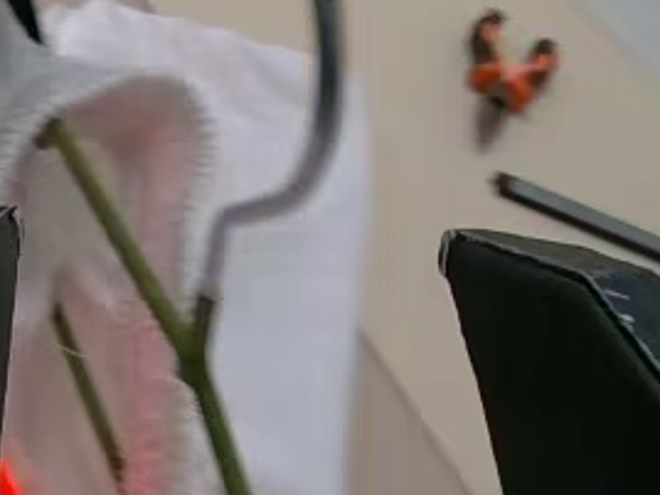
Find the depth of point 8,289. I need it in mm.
91mm
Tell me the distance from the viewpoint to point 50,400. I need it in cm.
29.4cm
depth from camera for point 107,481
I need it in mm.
289mm
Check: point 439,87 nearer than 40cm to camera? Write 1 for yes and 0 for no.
0
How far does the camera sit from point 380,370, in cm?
39.2cm
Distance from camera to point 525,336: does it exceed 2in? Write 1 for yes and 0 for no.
1
